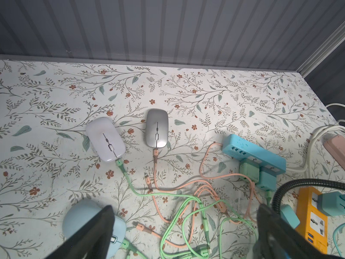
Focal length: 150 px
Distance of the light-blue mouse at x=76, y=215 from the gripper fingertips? 25.5 cm
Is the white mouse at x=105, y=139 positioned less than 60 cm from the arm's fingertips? yes
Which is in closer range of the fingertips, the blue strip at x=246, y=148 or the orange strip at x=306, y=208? the blue strip
